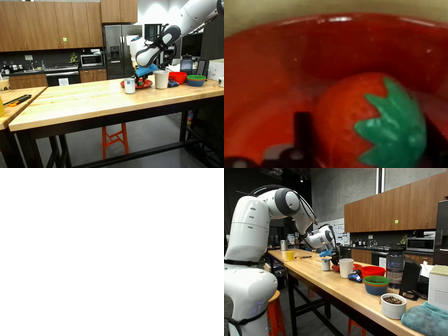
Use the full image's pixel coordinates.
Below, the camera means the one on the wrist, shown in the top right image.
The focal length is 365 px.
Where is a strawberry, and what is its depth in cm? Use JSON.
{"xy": [343, 132], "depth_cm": 13.1}
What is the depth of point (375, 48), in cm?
14.2
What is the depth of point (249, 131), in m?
0.19
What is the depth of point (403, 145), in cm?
13.0
